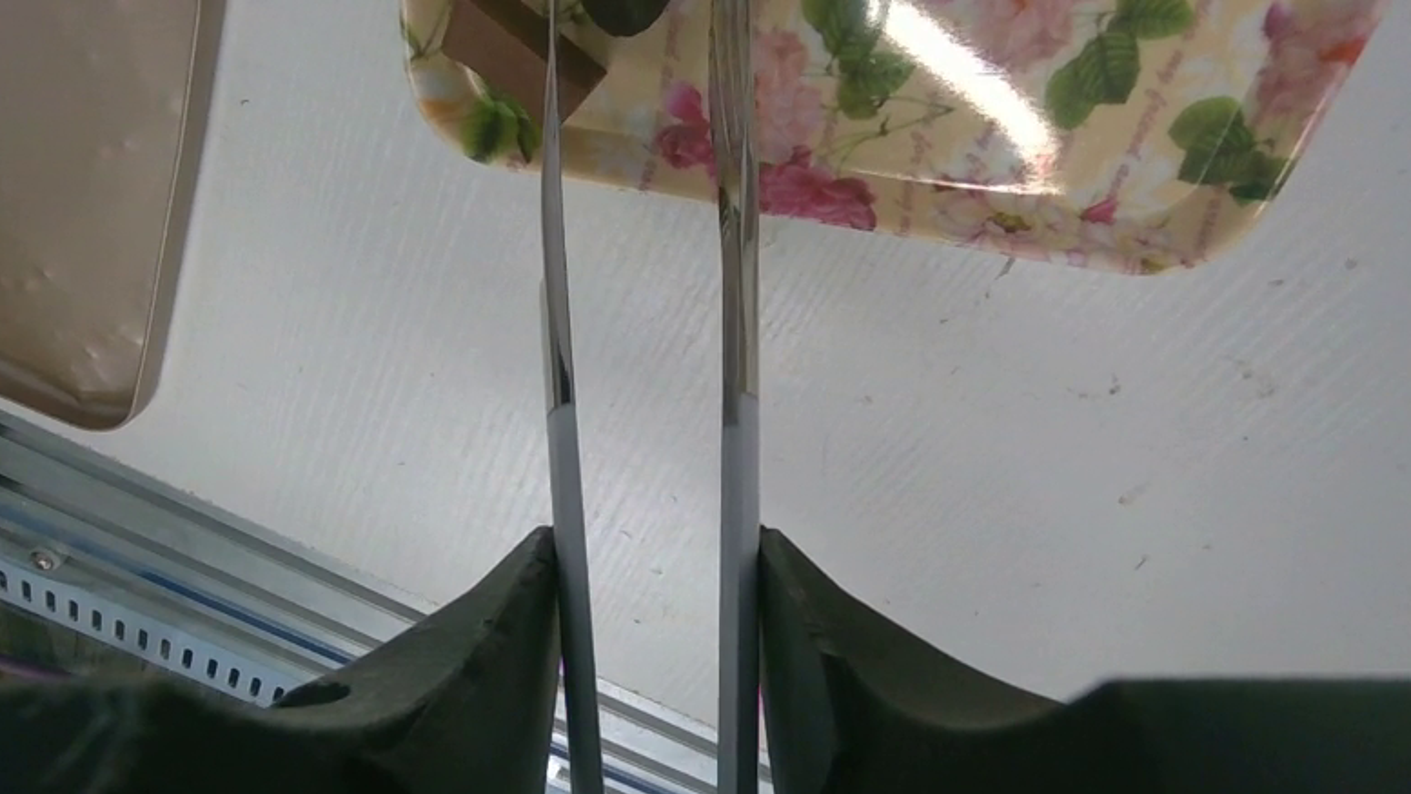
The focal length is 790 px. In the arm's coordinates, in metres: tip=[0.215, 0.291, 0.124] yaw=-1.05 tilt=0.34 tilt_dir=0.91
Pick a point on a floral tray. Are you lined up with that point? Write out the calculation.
Floral tray: at (1070, 131)
Where the gripper would land: (710, 315)
Offset right in the picture ≈ 0.089 m
Offset up in the picture ≈ 0.056 m
Picture right, in the arm's axes = (cos(yaw), sin(yaw)) = (cos(-1.05), sin(-1.05)) = (0.498, -0.867)
Picture up, in the arm's axes = (-sin(yaw), cos(yaw)) = (0.867, 0.498)
Move = offset right * picture right + offset up * picture up = 0.089 * (0.498, -0.867) + 0.056 * (0.867, 0.498) = (0.093, -0.049) m
Target = tip + move = (0.215, 0.291) + (0.093, -0.049) = (0.308, 0.242) m
Length of the move = sqrt(0.093^2 + (-0.049)^2) = 0.105 m
Lined up (within 0.02 m)? 0.105 >= 0.02, so no
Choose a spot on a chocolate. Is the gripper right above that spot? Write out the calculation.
Chocolate: at (503, 64)
Where the gripper would land: (710, 315)
Offset right in the picture ≈ -0.049 m
Offset up in the picture ≈ 0.072 m
Picture right, in the arm's axes = (cos(yaw), sin(yaw)) = (cos(-1.05), sin(-1.05)) = (0.498, -0.867)
Picture up, in the arm's axes = (-sin(yaw), cos(yaw)) = (0.867, 0.498)
Move = offset right * picture right + offset up * picture up = -0.049 * (0.498, -0.867) + 0.072 * (0.867, 0.498) = (0.038, 0.078) m
Target = tip + move = (0.215, 0.291) + (0.038, 0.078) = (0.253, 0.369) m
Length of the move = sqrt(0.038^2 + 0.078^2) = 0.087 m
Lined up (within 0.02 m)? 0.087 >= 0.02, so no
